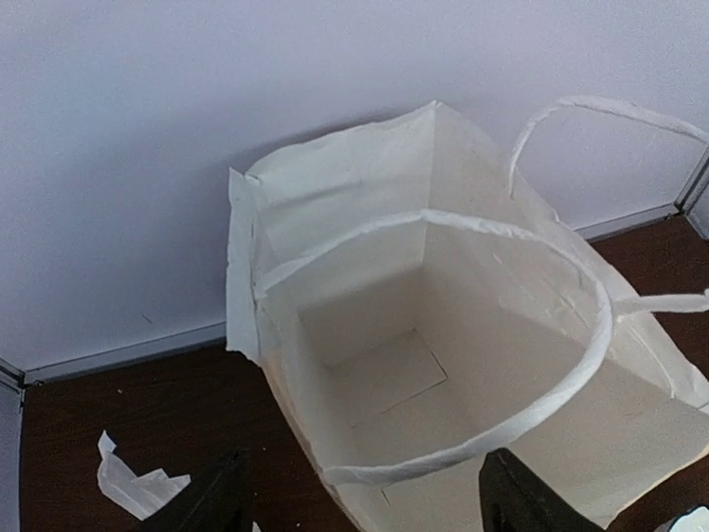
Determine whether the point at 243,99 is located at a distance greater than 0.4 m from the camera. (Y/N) N
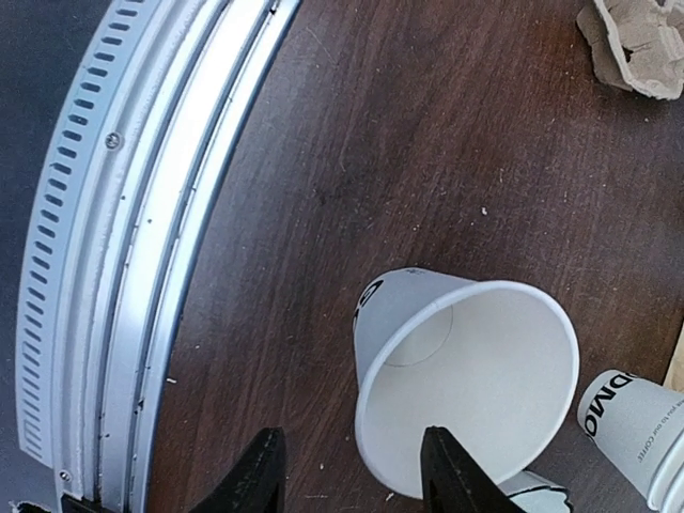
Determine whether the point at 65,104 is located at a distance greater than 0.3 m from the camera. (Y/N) N
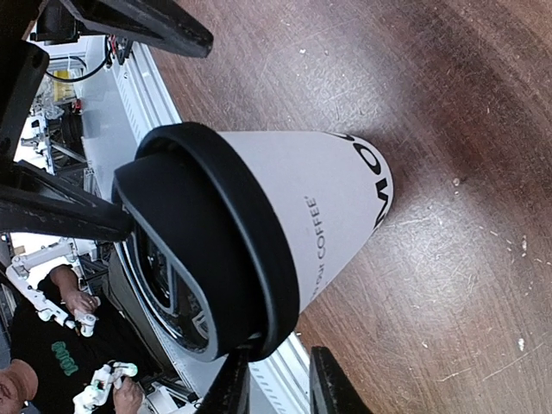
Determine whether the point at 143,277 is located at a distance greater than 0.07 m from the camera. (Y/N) Y
